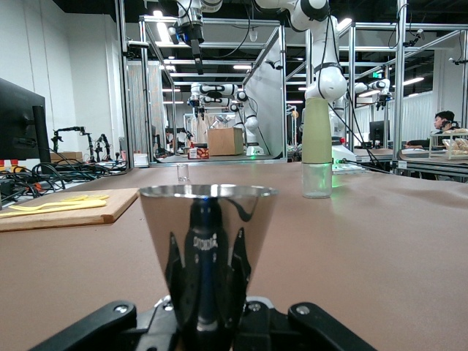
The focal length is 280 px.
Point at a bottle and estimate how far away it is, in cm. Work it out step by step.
Pixel: (317, 160)
Endpoints: (302, 147), (330, 147)
Apparent size = 330 - 302 = 28 px
Real size ≈ 6.5 cm
Depth = focal length * real size / apparent size = 280 * 6.5 / 28 = 65.0 cm
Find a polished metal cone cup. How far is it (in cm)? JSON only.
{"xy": [208, 228], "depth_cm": 8.1}
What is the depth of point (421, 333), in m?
0.194
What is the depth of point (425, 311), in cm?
21.8
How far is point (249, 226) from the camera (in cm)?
8.8
